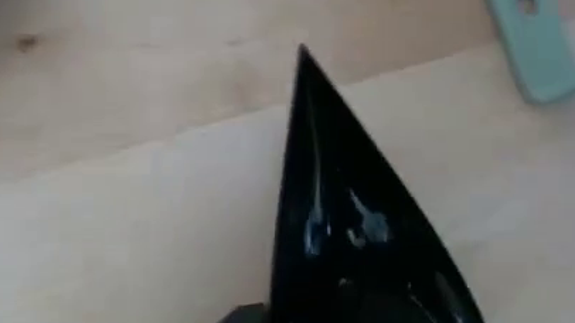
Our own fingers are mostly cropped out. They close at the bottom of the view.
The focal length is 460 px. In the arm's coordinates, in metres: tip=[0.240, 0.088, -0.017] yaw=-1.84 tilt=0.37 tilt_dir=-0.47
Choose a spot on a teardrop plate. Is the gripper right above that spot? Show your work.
Teardrop plate: pixel (356, 254)
Spot straight below the gripper: (309, 310)
Offset right in the picture ≈ 0.009 m
Offset up in the picture ≈ 0.014 m
Picture right, in the arm's axes = (cos(yaw), sin(yaw)) = (cos(-1.84), sin(-1.84)) = (-0.266, -0.964)
Picture up, in the arm's axes = (-sin(yaw), cos(yaw)) = (0.964, -0.266)
Move = offset right × picture right + offset up × picture up = 0.009 × (-0.266, -0.964) + 0.014 × (0.964, -0.266) = (0.011, -0.012) m
Target = tip + move = (0.240, 0.088) + (0.011, -0.012) = (0.251, 0.076) m
Length of the move = √(0.011² + (-0.012)²) = 0.016 m
Lined up (within 0.02 m)? 0.016 < 0.02, so yes
